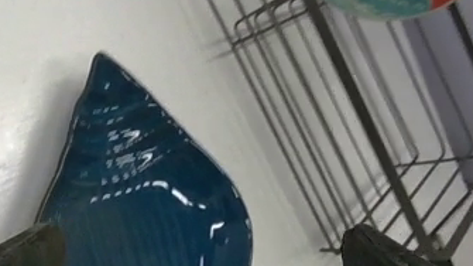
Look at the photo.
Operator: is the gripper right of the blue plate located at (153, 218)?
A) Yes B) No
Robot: A
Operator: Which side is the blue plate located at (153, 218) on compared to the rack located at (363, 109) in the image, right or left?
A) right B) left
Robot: B
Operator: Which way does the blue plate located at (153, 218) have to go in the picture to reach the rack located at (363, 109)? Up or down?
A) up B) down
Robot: A
